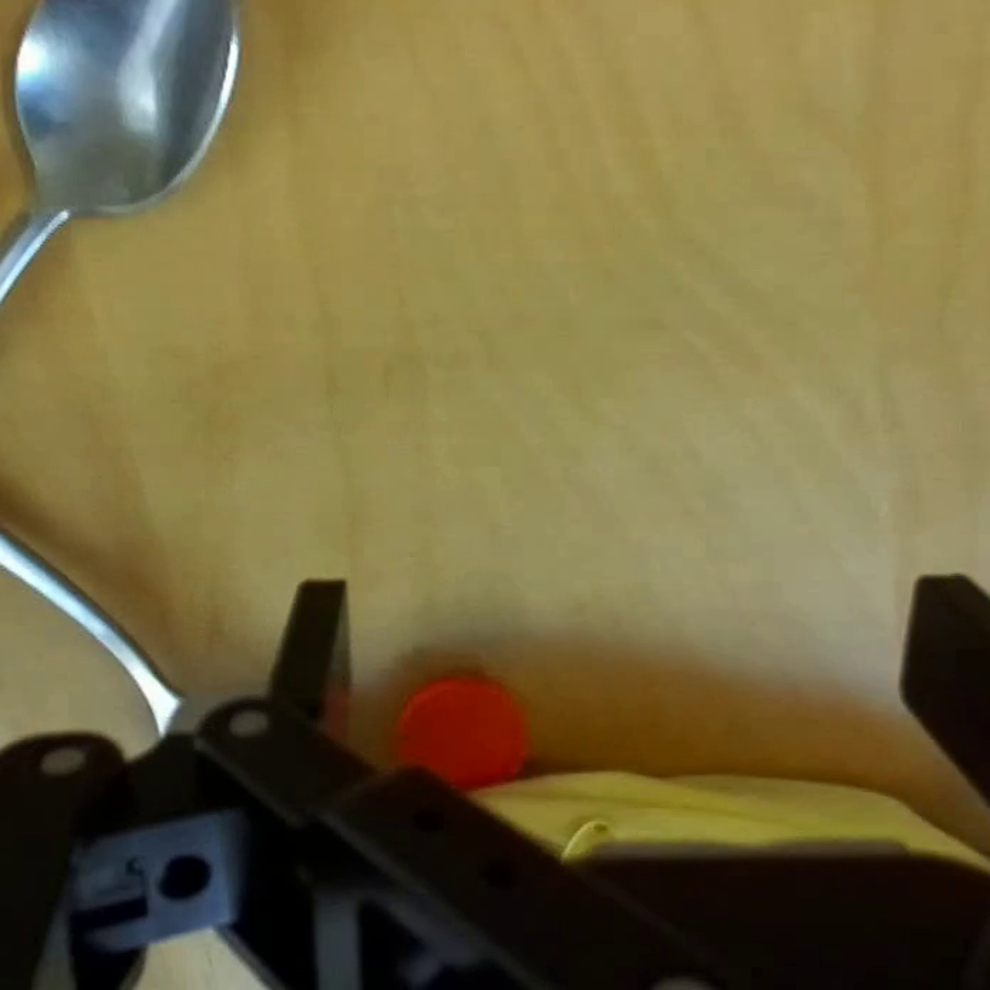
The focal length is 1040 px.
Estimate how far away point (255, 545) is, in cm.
24.7
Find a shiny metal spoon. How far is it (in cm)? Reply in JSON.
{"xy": [125, 93], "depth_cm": 21.1}
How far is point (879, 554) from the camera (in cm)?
23.6
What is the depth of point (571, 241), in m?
0.22
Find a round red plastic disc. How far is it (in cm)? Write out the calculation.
Location: (461, 733)
Edge pixels: (396, 731), (527, 731)
Apparent size = 527 - 396 = 131 px
Physical size ~ 3.2 cm
Depth = focal length * physical size / apparent size = 1040 * 3.2 / 131 = 25.4 cm
